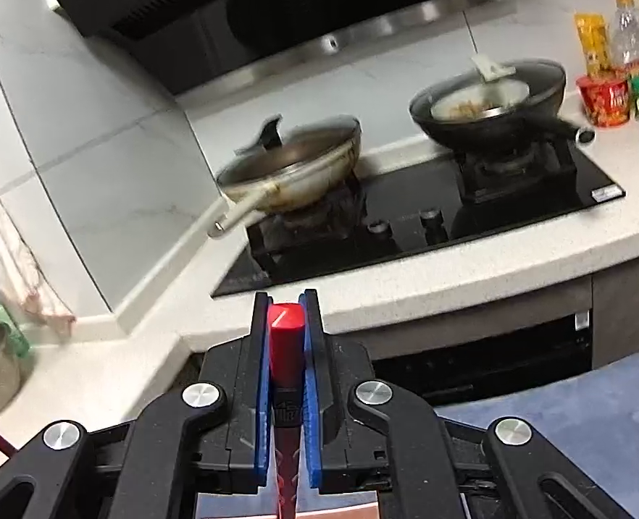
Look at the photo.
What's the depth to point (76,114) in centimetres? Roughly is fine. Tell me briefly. Somewhere near 77 centimeters.
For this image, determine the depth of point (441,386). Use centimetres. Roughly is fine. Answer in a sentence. It's 73 centimeters away.
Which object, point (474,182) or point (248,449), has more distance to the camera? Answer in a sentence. Point (474,182) is the farther one.
